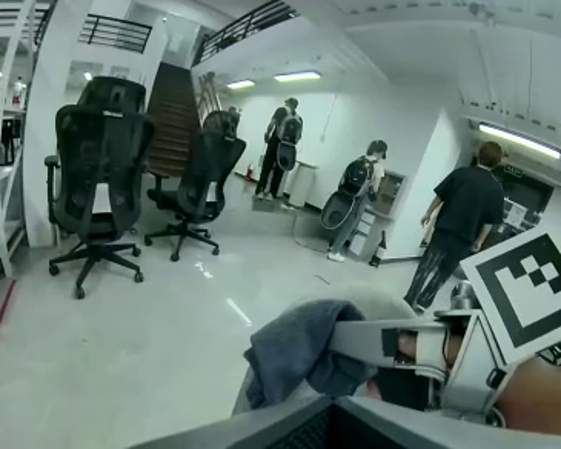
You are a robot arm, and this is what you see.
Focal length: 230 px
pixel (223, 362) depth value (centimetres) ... 98.9
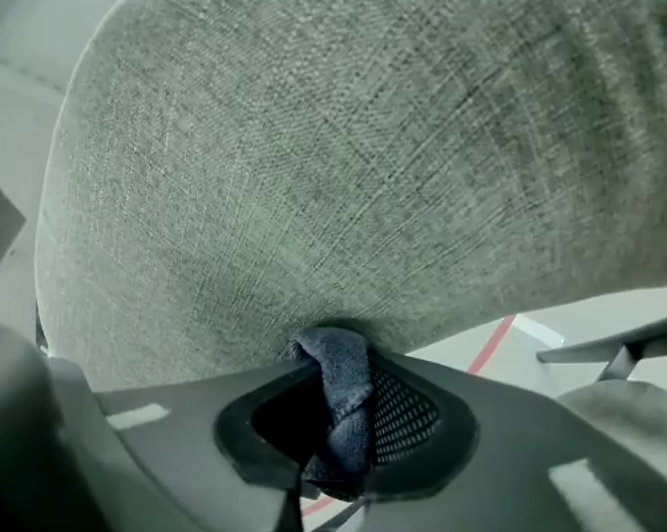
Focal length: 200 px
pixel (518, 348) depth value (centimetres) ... 41.7
